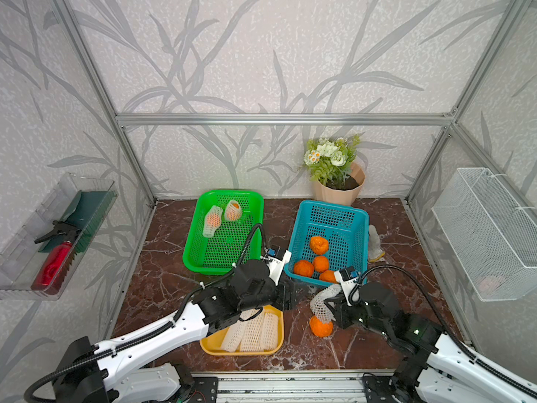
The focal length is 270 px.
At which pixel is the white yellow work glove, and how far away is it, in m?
(376, 252), 1.040 m
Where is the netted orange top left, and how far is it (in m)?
(213, 217), 1.069 m
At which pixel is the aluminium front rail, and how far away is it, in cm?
(234, 392), 76.1 cm
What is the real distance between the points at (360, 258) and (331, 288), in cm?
24.5
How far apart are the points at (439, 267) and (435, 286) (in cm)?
13.8
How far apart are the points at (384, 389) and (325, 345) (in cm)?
19.0
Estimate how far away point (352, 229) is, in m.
1.088
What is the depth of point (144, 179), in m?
1.156
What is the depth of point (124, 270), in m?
1.053
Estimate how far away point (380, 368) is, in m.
0.795
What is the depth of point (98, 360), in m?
0.414
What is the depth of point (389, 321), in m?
0.566
